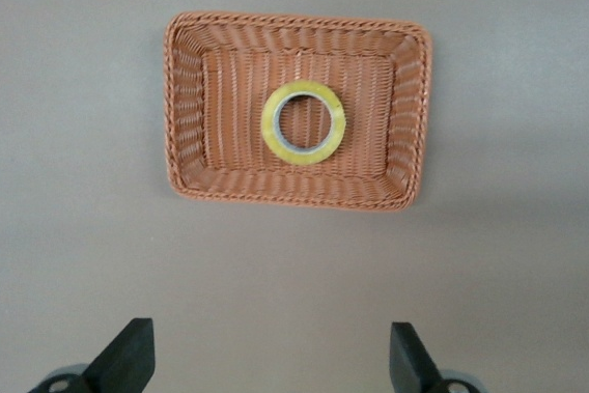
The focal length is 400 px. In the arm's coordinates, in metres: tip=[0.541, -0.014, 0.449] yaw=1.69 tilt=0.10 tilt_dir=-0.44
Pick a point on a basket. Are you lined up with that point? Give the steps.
Basket: at (296, 195)
Where the gripper would land: (307, 185)
Offset right in the picture ≈ -0.014 m
Offset up in the picture ≈ -0.009 m
Picture right, in the arm's axes = (cos(yaw), sin(yaw)) = (cos(1.69), sin(1.69)) = (-0.119, 0.993)
Picture up, in the arm's axes = (-sin(yaw), cos(yaw)) = (-0.993, -0.119)
Move = offset right × picture right + offset up × picture up = -0.014 × (-0.119, 0.993) + (-0.009) × (-0.993, -0.119) = (0.011, -0.013) m
Target = tip + move = (0.541, -0.014) + (0.011, -0.013) = (0.552, -0.027) m
Length of the move = √(0.011² + (-0.013)²) = 0.017 m
Lined up (within 0.02 m)? 0.017 < 0.02, so yes
